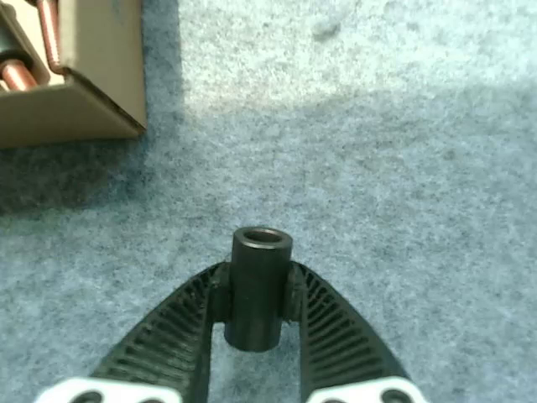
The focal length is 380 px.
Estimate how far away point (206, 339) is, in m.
0.094
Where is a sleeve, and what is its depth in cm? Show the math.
Location: (257, 297)
Edge pixels: (250, 351), (265, 227)
Size in the image = √((265 − 250)² + (351 − 227)²) = 125 px
True size ≈ 3.9 cm
Depth = focal length × true size ÷ size in the image = 380 × 3.9 ÷ 125 = 11.9 cm
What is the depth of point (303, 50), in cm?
15.7
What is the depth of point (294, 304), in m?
0.112
